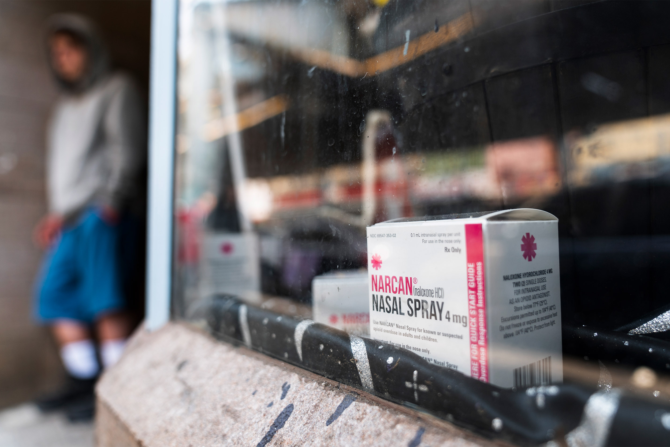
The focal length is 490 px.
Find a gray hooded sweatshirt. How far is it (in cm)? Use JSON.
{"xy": [93, 133], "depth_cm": 212.8}
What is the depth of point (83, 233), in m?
2.057
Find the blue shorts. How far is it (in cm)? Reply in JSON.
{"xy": [84, 270], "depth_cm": 205.9}
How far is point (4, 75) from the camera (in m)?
2.250
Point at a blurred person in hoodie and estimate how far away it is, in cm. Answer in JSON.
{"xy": [88, 208], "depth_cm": 210.5}
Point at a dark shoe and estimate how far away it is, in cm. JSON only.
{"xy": [66, 394], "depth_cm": 203.2}
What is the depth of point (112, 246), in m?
2.089
